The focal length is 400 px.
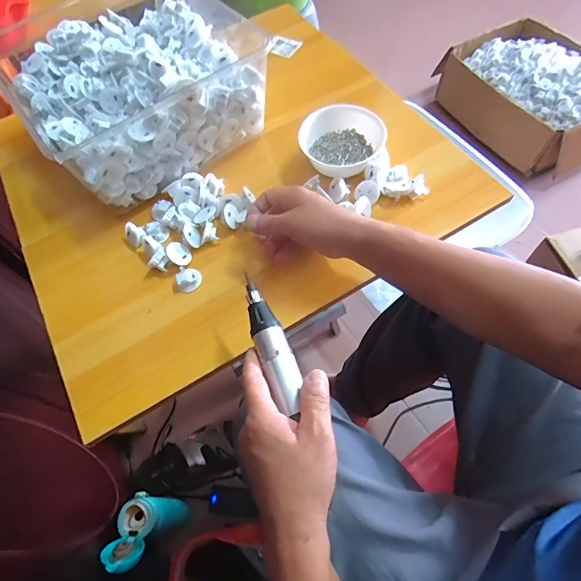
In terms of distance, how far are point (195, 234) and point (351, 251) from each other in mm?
212

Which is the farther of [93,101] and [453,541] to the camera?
[93,101]

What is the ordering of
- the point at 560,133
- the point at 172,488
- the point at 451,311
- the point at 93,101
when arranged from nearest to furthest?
1. the point at 451,311
2. the point at 93,101
3. the point at 172,488
4. the point at 560,133

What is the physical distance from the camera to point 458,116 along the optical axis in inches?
46.40

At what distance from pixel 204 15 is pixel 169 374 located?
51.3 centimetres

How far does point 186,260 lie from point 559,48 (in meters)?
1.117

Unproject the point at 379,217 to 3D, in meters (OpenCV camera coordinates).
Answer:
(0.120, -0.100, 0.551)

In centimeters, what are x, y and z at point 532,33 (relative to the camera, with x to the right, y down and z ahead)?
(65.3, -69.2, 109.5)

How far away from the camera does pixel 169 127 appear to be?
1.610 ft

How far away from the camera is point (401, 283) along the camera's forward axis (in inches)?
16.64

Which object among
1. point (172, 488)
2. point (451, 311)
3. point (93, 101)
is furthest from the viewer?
point (172, 488)

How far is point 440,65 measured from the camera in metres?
1.221

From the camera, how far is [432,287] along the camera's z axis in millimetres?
404

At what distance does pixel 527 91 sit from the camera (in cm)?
104.3

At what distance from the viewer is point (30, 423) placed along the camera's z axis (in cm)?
61.5

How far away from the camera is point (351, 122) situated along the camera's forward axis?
576 millimetres

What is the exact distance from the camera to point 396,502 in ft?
1.383

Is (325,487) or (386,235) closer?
(325,487)

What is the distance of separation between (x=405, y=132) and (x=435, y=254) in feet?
0.995

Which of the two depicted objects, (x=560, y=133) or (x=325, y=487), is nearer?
(x=325, y=487)

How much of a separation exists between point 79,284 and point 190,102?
264mm

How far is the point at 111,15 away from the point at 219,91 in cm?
23.2

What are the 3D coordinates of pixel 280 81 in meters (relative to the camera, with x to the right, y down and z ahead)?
(-0.017, -0.354, 0.684)
